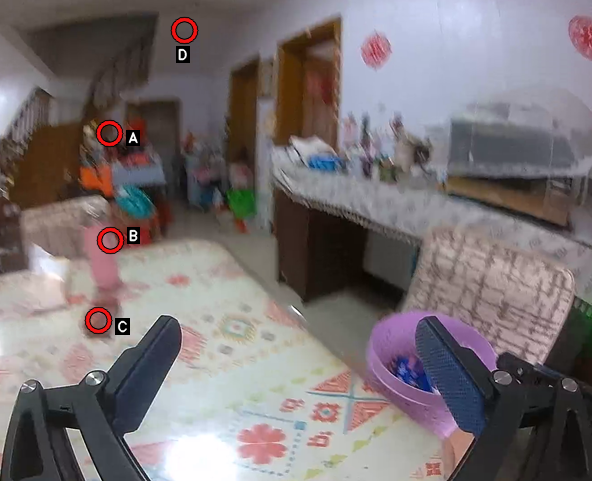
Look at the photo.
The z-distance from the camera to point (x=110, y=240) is twenty inches.
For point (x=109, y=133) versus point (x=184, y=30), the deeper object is point (x=184, y=30).
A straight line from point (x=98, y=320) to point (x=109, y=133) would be one hundred twenty-nine inches long.
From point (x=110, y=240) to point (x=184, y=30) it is one hundred seventy-six inches.
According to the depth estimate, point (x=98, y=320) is fourteen inches from the camera.
